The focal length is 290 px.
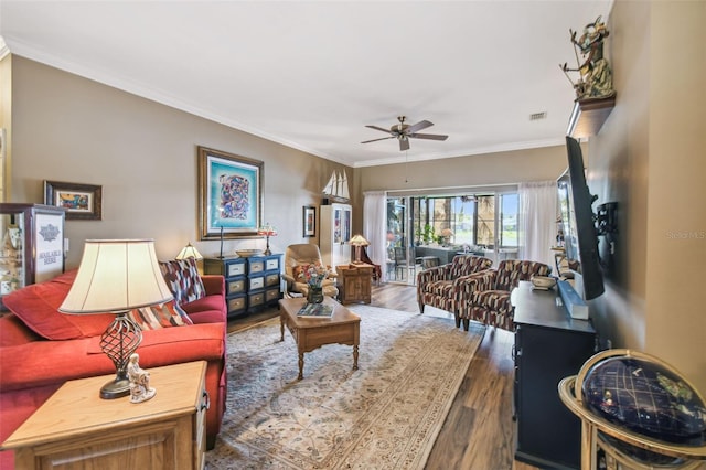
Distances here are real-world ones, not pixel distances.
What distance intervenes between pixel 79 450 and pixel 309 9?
9.01 ft

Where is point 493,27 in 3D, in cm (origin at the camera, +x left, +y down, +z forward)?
(-111, -163, 231)

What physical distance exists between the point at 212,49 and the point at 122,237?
222cm

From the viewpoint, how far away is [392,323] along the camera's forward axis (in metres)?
4.13

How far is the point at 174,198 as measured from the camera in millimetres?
3783

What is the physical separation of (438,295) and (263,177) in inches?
133

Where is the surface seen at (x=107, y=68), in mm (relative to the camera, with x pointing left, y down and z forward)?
(2521, -1705, 3020)

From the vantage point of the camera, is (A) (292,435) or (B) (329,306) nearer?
(A) (292,435)

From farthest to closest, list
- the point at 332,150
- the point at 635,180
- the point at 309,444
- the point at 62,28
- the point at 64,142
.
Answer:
the point at 332,150 → the point at 64,142 → the point at 62,28 → the point at 309,444 → the point at 635,180

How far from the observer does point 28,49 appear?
2607mm

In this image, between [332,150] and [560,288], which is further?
[332,150]

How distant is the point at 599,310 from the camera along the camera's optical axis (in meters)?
2.19

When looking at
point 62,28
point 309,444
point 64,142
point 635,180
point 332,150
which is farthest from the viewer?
point 332,150

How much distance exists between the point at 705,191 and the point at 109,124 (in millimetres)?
4596

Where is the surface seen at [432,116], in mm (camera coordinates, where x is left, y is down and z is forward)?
(-1137, -1686, 4180)

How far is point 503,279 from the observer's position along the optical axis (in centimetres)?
402

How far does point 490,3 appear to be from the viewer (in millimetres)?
2064

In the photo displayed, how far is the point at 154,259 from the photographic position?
1.38 meters

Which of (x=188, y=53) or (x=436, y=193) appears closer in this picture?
(x=188, y=53)

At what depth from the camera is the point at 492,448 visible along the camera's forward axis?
1840 millimetres

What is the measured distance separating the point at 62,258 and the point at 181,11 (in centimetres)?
226

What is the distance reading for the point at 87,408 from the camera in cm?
115

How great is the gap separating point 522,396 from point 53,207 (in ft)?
12.0
